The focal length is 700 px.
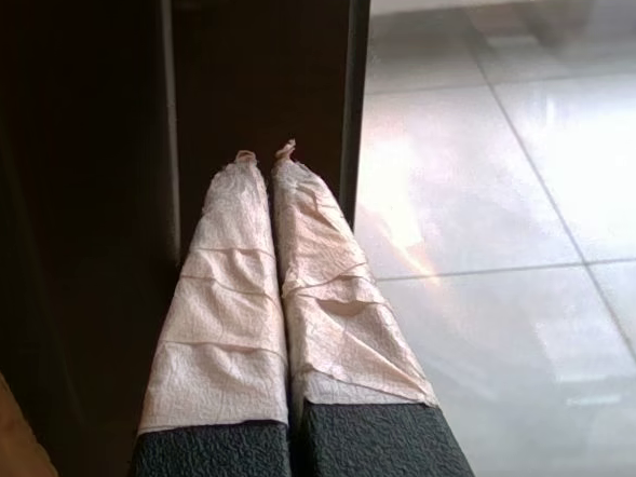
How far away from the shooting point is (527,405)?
125.1cm

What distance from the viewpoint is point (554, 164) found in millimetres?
1641

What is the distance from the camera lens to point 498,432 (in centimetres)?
121.5

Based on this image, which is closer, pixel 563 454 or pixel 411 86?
pixel 563 454

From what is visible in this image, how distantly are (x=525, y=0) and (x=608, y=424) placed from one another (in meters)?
1.151

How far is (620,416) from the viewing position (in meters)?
1.250

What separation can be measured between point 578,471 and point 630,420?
0.137 meters

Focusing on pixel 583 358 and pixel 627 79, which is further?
pixel 627 79

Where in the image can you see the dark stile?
(256, 37)

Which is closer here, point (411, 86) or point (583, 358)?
point (583, 358)

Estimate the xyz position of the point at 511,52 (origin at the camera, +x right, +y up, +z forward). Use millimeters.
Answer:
(486, 482, 1898)

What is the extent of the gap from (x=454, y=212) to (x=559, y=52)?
644 mm

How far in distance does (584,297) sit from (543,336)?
0.128m

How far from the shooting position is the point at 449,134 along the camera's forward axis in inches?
66.93

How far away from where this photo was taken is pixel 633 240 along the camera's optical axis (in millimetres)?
1504

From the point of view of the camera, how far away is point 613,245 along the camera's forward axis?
4.900 ft

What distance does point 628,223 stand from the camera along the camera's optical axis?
5.030 ft

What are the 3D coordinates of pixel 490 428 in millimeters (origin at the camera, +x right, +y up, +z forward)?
(275, -313, 1217)
